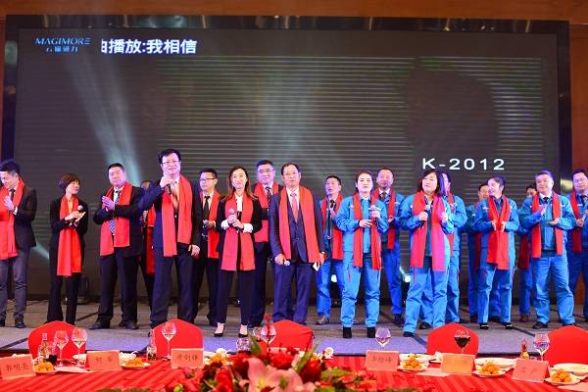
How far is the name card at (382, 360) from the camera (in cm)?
463.3
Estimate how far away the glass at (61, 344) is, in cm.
498.0
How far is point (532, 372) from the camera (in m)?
4.250
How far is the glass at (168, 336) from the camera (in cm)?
495.7
